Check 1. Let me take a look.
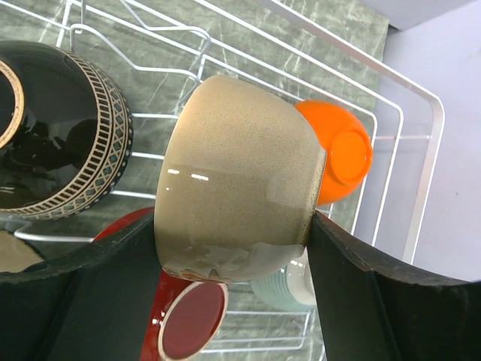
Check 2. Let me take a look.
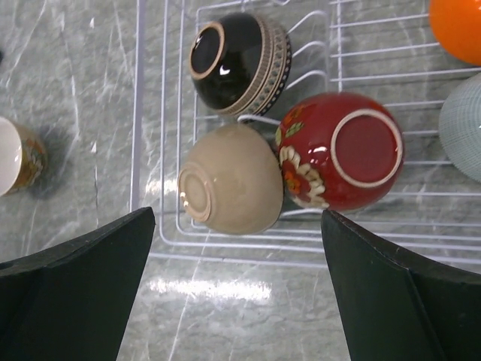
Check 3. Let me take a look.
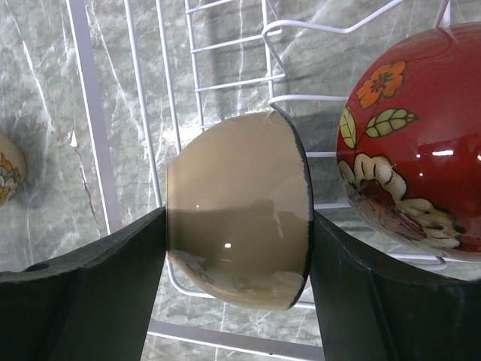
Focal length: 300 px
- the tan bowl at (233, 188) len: 9.3 cm.
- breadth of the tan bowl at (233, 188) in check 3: 6.6 cm.
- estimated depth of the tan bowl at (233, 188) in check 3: 12.8 cm.
